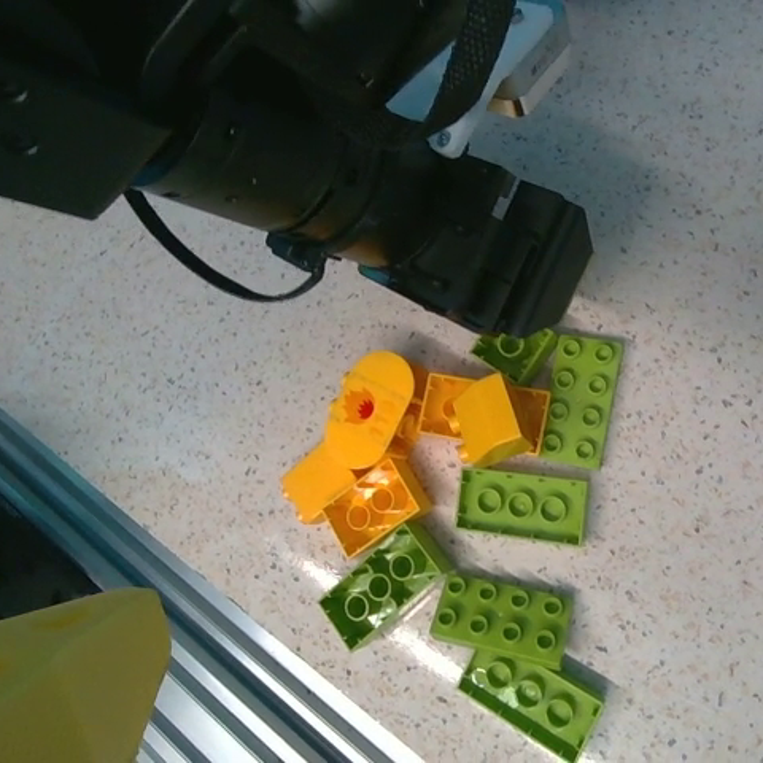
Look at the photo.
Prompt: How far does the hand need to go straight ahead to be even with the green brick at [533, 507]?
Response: About 7.0 inches along the axis.

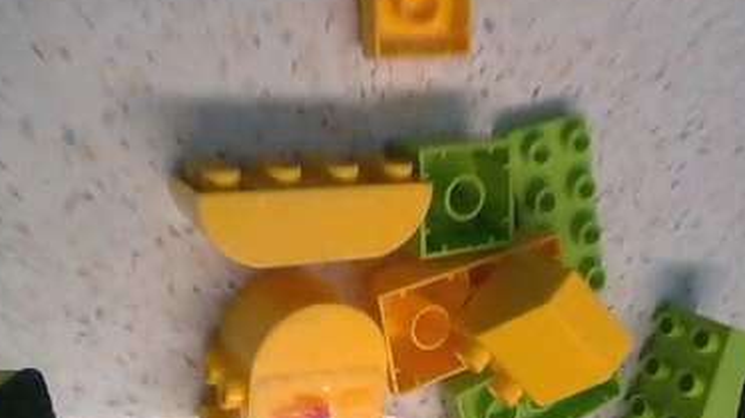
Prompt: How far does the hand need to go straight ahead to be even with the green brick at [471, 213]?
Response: About 4.8 inches along the axis.

